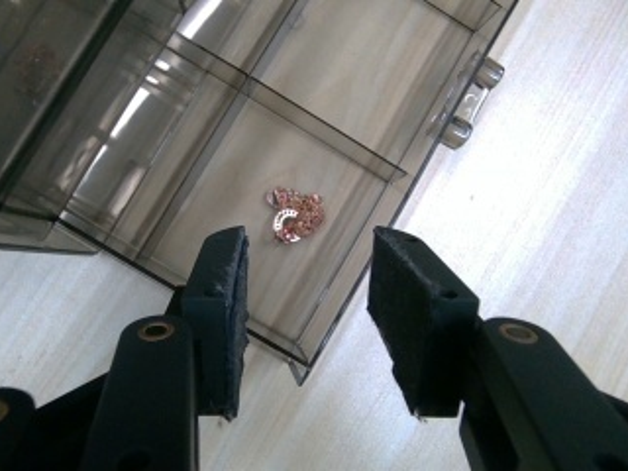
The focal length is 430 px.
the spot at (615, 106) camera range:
184 mm.
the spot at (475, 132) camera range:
176 mm.
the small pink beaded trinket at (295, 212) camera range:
161 mm.
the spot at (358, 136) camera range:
169 mm.
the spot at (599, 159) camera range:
182 mm.
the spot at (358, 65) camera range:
170 mm.
